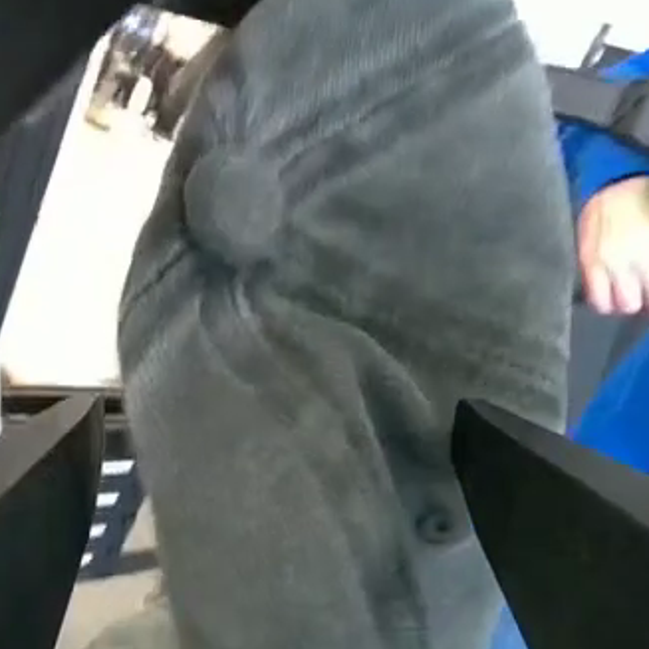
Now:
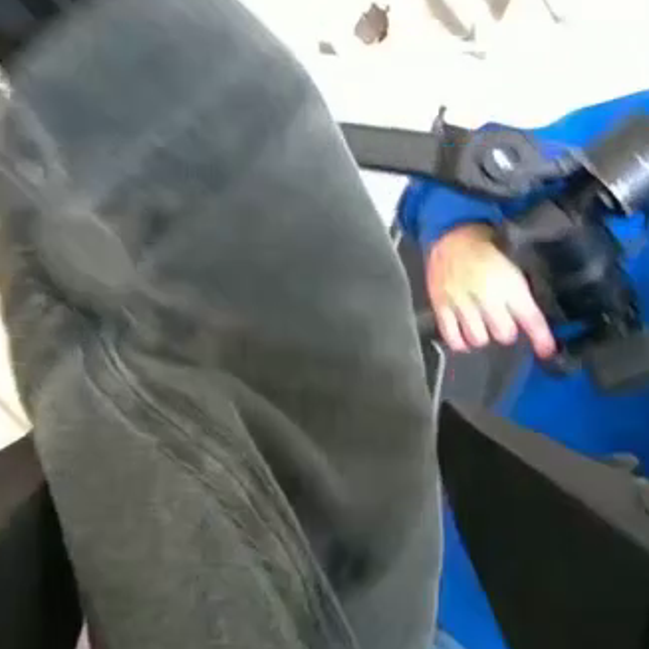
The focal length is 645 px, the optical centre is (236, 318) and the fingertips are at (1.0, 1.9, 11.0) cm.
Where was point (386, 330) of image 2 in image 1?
[544, 298]
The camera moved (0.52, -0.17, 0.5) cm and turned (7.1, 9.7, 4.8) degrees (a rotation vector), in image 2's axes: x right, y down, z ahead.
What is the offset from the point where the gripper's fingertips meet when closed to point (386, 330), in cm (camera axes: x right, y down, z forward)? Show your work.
Match in image 1: (544, 298)
Lens distortion: too large to triangulate
Depth by eye ~ 10.4 cm
Right of the camera = (x - centre x) * depth / focal length = (386 - 236) * 10.4 / 645 = 2.4 cm
Down from the camera = (y - centre y) * depth / focal length = (330 - 318) * 10.4 / 645 = 0.2 cm
From the fingertips = (right, down, depth) - fingertips = (2.4, 0.2, 10.4) - (1.0, 1.9, 11.0) = (1.4, -1.7, -0.6) cm
If I closed now, would that point be between the fingertips? maybe
